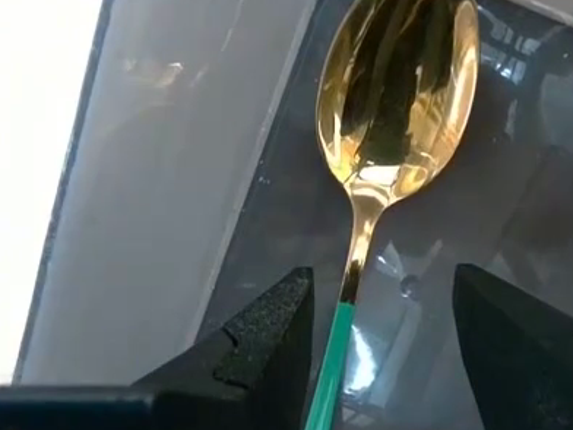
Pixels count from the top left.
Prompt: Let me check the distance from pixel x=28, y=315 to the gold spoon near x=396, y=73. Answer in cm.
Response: About 16.4 cm.

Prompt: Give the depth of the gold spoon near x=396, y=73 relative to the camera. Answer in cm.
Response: I'd estimate 11.4 cm.

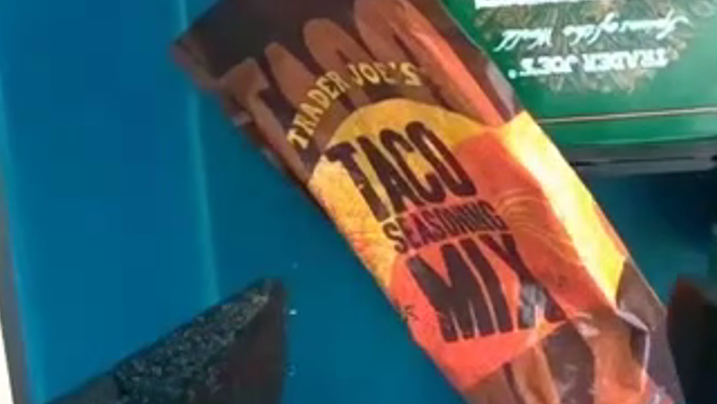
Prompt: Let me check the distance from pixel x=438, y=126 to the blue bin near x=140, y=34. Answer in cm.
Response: About 7.5 cm.

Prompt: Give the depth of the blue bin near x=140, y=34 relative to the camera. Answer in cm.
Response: I'd estimate 16.8 cm.

